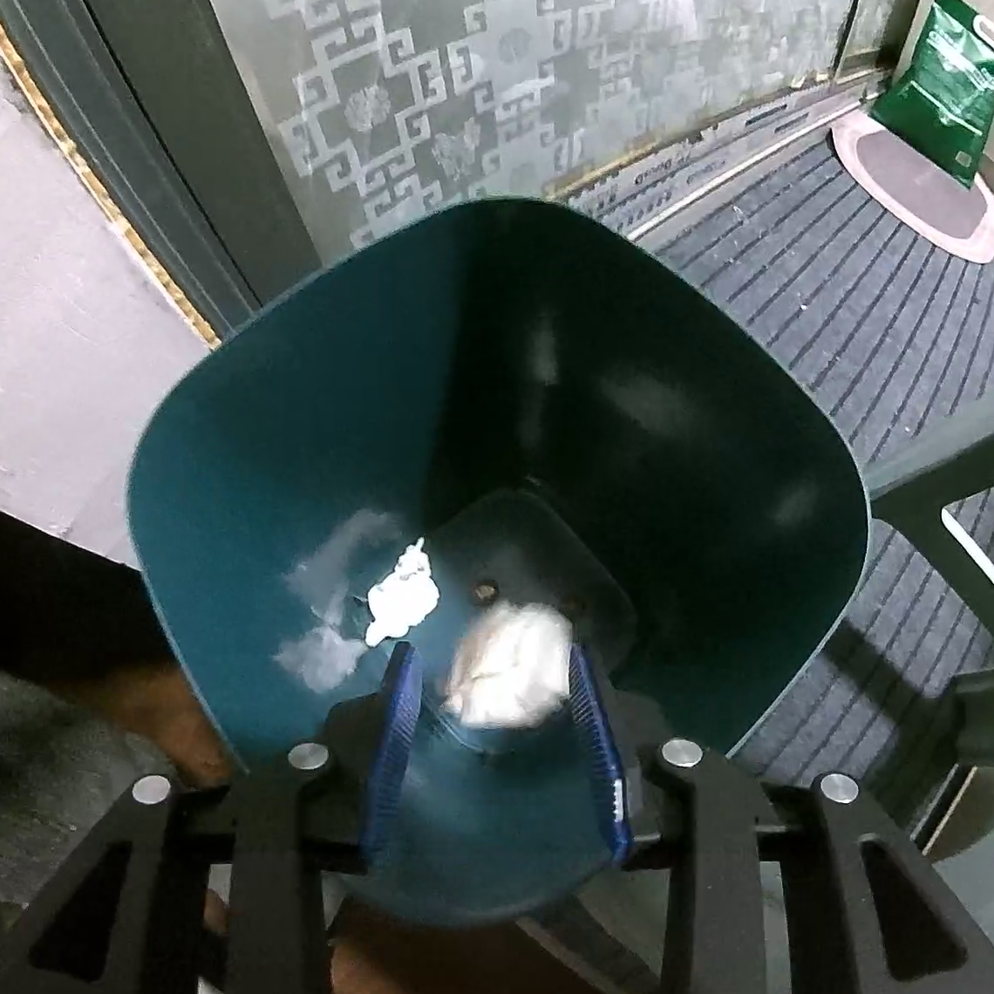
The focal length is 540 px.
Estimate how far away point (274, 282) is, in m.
0.27
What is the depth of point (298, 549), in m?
0.31
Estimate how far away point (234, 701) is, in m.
0.16
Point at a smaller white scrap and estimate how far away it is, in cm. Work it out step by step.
Location: (402, 600)
Edges: (364, 642), (430, 566)
Apparent span = sqrt((430 - 364)^2 + (642 - 566)^2) = 101 px
Actual span: about 8.0 cm
Distance from the camera = focal length * actual span / apparent span = 540 * 8.0 / 101 = 42.8 cm
